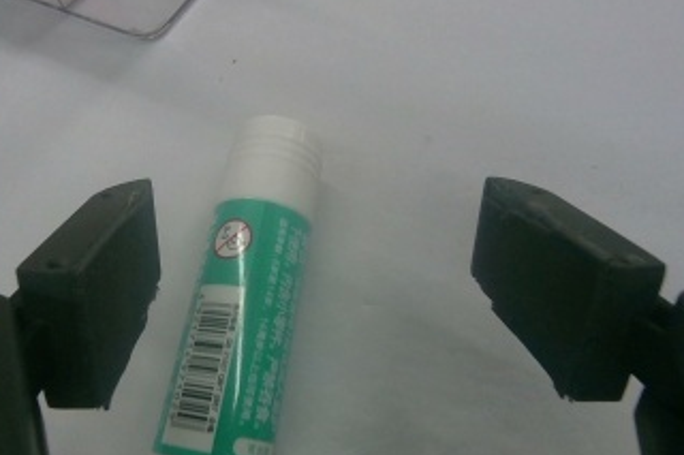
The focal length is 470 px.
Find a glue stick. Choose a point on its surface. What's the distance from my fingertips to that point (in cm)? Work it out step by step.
Where the fingertips would meet: at (320, 238), depth: about 11.2 cm
Glue stick: at (223, 404), depth: about 9.0 cm
Ahead = object depth - fingertip depth = 9.0 - 11.2 = -2.2 cm
Right of the fingertips: about -2.1 cm
Down from the fingertips: about 3.1 cm
Straight-line distance = sqrt(ahead^2 + right^2 + down^2) = sqrt((-2.2)^2 + (-2.1)^2 + 3.1^2) = 4.3 cm
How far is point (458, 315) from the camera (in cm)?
12.1
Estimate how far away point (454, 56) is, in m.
0.163
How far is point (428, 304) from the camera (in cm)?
12.3
